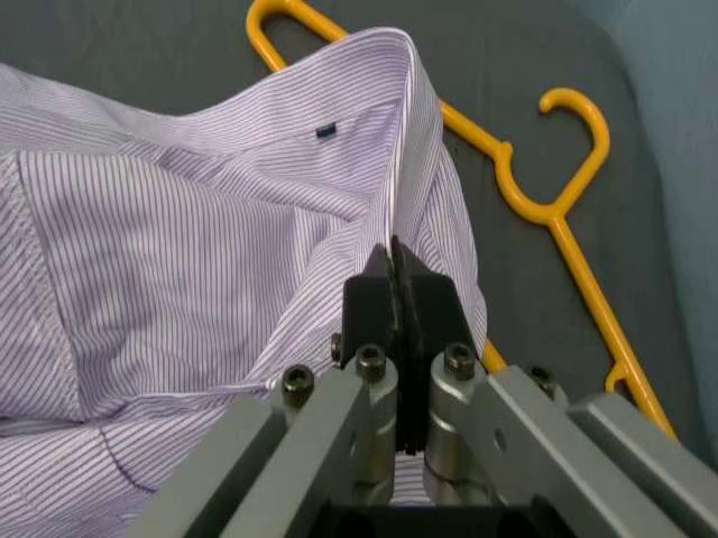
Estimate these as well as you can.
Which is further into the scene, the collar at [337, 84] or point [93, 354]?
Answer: the collar at [337, 84]
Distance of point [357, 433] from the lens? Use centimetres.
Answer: ~8 cm
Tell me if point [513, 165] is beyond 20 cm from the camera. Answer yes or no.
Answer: yes
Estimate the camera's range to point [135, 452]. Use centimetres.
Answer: ~13 cm
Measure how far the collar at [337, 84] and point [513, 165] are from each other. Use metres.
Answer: ~0.15 m
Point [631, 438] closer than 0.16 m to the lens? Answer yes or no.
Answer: yes
